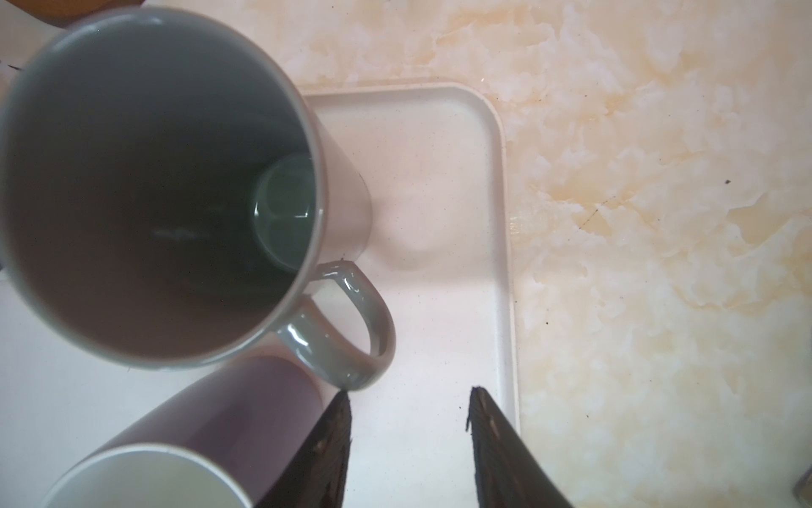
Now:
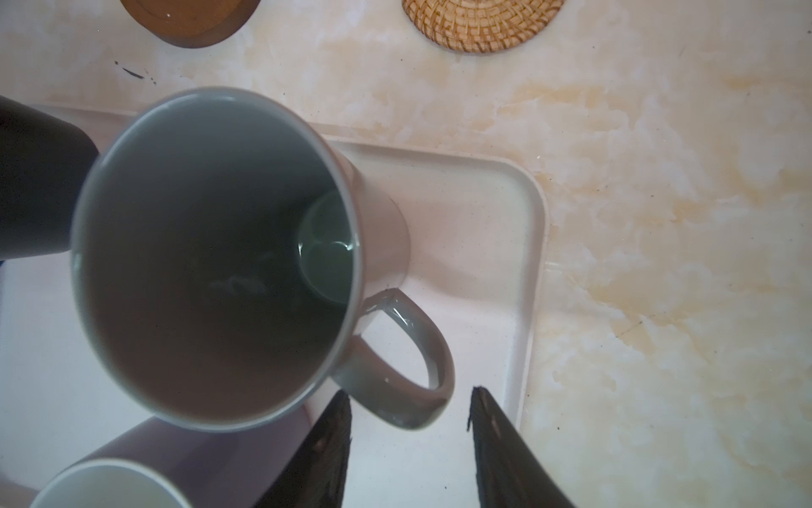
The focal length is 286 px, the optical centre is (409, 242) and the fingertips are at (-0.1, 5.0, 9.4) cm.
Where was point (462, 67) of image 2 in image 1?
[394, 4]
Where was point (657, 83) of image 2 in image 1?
out of view
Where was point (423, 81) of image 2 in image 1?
[359, 24]
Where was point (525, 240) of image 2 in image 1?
[486, 159]
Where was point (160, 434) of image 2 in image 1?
[176, 412]
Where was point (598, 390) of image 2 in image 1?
[573, 279]
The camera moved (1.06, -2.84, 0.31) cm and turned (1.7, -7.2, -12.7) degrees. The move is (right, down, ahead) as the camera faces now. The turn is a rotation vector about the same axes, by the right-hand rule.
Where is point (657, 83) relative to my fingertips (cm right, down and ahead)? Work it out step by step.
Match in image 1: out of view, so can't triangulate
Estimated depth ≈ 16.6 cm
Right of the camera ≈ 14.5 cm
Down from the camera ≈ -8.7 cm
Offset = (right, down, depth) − fingertips = (14.5, -8.7, 16.6) − (-0.1, 5.0, 9.4) = (14.6, -13.7, 7.2) cm
Would the fingertips close on that exact spot? no
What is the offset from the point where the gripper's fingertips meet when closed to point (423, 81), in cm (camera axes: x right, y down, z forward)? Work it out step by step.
Match in image 1: (359, 24)
Lens distortion: small, but non-square pixels can throw off triangulation
Estimated depth ≈ 18.1 cm
Right of the camera ≈ 0.9 cm
Down from the camera ≈ -9.6 cm
Offset = (right, down, depth) − fingertips = (0.9, -9.6, 18.1) − (-0.1, 5.0, 9.4) = (1.0, -14.6, 8.7) cm
Would the fingertips close on that exact spot? no
